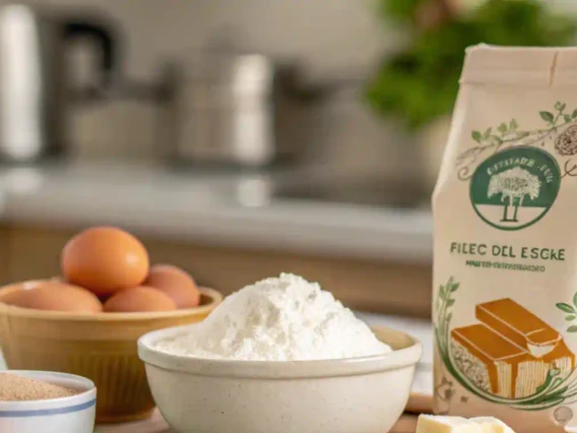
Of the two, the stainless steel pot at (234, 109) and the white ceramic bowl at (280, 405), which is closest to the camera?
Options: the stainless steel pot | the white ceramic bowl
the white ceramic bowl

